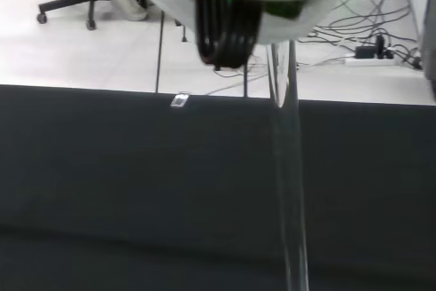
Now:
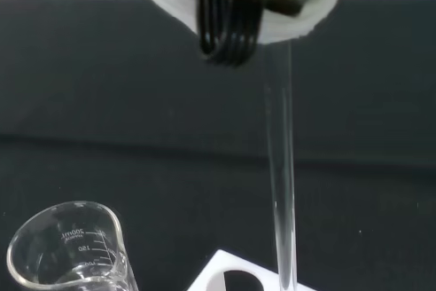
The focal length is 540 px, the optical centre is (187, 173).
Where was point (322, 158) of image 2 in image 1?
[295, 257]
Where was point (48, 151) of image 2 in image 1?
[44, 241]
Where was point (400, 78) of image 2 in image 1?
[364, 182]
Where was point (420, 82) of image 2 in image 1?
[382, 188]
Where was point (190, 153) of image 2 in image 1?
[175, 248]
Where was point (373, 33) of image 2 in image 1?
[341, 138]
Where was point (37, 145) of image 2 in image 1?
[34, 235]
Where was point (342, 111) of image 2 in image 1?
[313, 212]
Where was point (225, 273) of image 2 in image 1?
out of view
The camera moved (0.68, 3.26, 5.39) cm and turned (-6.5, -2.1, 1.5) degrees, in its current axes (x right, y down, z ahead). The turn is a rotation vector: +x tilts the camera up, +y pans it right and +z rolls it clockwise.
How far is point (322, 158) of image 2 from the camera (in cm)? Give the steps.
Match in image 1: (295, 257)
Lens distortion: small
Without the rotation = (295, 257) rotated by (6.5, 2.1, -1.5) degrees = (316, 192)
Parallax in y = 192 - 158 = 34 px
Pixels from centre = 192 - 173 = 19 px
Depth = (focal length * move down - pixels from centre * move ahead) / parallax = (540 * 3.26 - 19 * 5.39) / 34 = (1760.4 - 102.41) / 34 = 1657.99 / 34 = 48.8 cm
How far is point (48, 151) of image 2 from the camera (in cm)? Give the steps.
Match in image 1: (44, 241)
Lens distortion: small
Without the rotation = (44, 241) rotated by (6.5, 2.1, -1.5) degrees = (67, 182)
Parallax in y = 182 - 151 = 31 px
Pixels from centre = 182 - 173 = 9 px
Depth = (focal length * move down - pixels from centre * move ahead) / parallax = (540 * 3.26 - 9 * 5.39) / 31 = (1760.4 - 48.51) / 31 = 1711.89 / 31 = 55.2 cm
